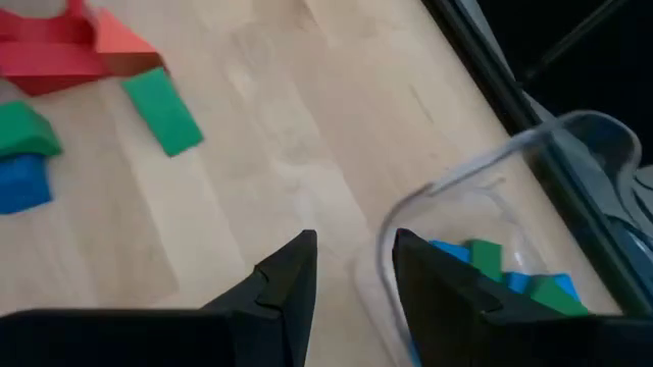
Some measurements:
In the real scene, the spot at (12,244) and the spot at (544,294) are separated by 0.35 m, point to point.
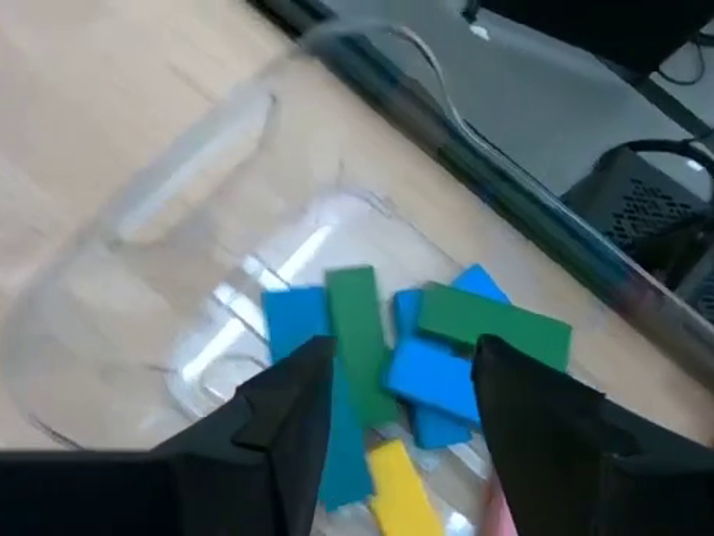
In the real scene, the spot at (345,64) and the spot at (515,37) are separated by 1.27 m, point to point.
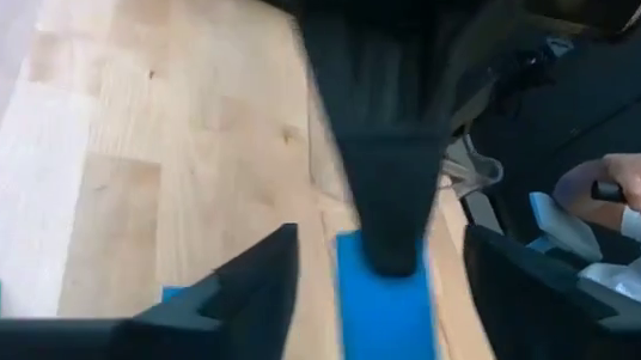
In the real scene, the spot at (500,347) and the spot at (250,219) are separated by 0.25 m, point to point.
